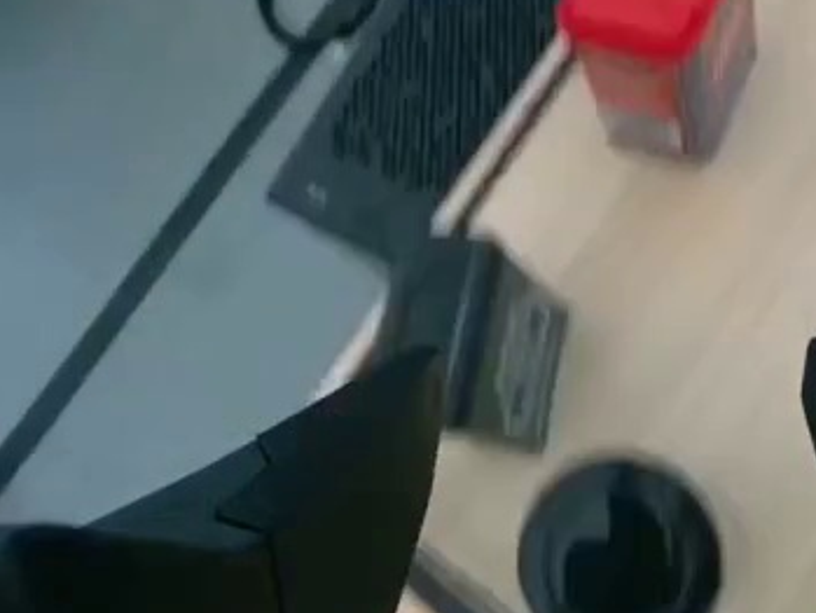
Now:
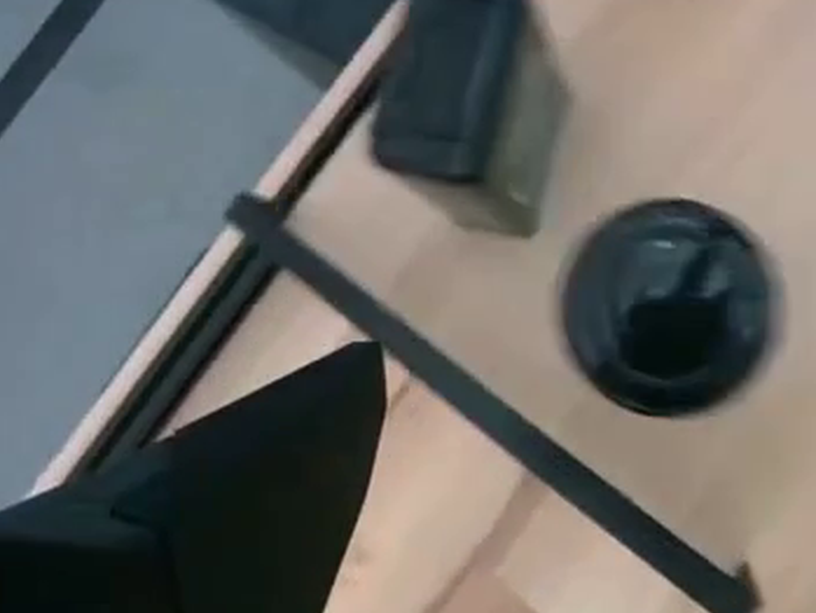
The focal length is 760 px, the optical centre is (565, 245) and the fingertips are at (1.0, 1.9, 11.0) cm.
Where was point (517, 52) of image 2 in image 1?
[496, 307]
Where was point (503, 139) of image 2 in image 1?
[490, 375]
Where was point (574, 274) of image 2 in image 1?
[528, 523]
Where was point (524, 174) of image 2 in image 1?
[519, 396]
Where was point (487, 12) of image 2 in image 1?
[464, 280]
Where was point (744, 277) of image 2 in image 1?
[684, 523]
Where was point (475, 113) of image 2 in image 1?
[459, 363]
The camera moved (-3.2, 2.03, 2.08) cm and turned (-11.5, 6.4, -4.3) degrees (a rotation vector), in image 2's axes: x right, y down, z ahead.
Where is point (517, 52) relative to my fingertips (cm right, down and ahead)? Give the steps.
In image 1: (496, 307)
Lens distortion: small
Without the rotation = (496, 307) rotated by (11.5, -6.4, 4.3) degrees = (410, 145)
Parallax in x = 410 - 517 = -107 px
Pixels from centre = 410 - 565 = -155 px
Depth = (focal length × move right - pixels from centre × move ahead) / parallax = (760 × (-3.2) - (-155) × 2.08) / (-107) = (-2432 - (-322.4)) / (-107) = -2109.6 / (-107) = 19.7 cm
Right of the camera = (x - centre x) × depth / focal length = (517 - 565) × 19.7 / 760 = -1.2 cm
Down from the camera = (y - centre y) × depth / focal length = (52 - 245) × 19.7 / 760 = -5.0 cm
Offset = (right, down, depth) - fingertips = (-1.2, -5.0, 19.7) - (1.0, 1.9, 11.0) = (-2.2, -6.9, 8.7) cm
Is that point where the fingertips would close? no
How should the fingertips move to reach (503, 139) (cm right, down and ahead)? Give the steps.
In image 1: (490, 375)
Lens distortion: small
Without the rotation = (490, 375) rotated by (11.5, -6.4, 4.3) degrees = (400, 213)
Parallax in x = 400 - 503 = -103 px
Pixels from centre = 400 - 565 = -165 px
Depth = (focal length × move right - pixels from centre × move ahead) / parallax = (760 × (-3.2) - (-165) × 2.08) / (-103) = (-2432 - (-343.2)) / (-103) = -2088.8 / (-103) = 20.3 cm
Right of the camera = (x - centre x) × depth / focal length = (503 - 565) × 20.3 / 760 = -1.7 cm
Down from the camera = (y - centre y) × depth / focal length = (139 - 245) × 20.3 / 760 = -2.8 cm
Offset = (right, down, depth) - fingertips = (-1.7, -2.8, 20.3) - (1.0, 1.9, 11.0) = (-2.7, -4.7, 9.3) cm
Is that point where the fingertips would close? no
